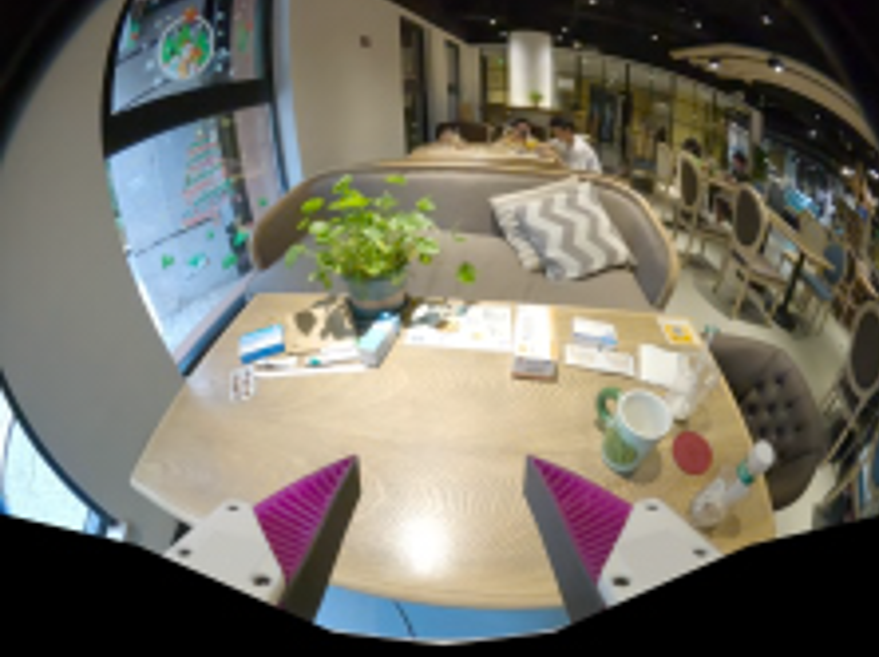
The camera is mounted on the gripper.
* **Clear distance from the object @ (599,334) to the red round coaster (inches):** 9.2 in
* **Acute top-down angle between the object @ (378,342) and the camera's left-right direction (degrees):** 71 degrees
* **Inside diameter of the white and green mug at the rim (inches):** 3.1 in
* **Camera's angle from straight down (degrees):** 52 degrees
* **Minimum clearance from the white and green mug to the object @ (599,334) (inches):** 8.3 in
